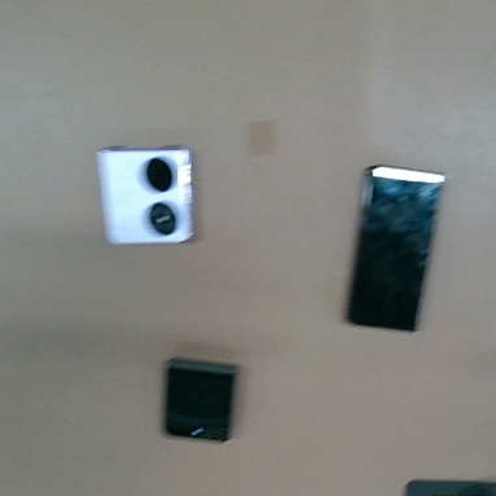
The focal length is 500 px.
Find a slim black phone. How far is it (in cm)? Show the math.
Pixel: (399, 197)
Edge pixels: (384, 327), (405, 169)
Size in the image = √((405 − 384)² + (327 − 169)²) = 159 px
Real size ≈ 15.6 cm
Depth = focal length × real size / size in the image = 500 × 15.6 / 159 = 49.1 cm
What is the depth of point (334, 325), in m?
0.515
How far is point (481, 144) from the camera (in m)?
0.474
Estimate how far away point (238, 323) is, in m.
0.512
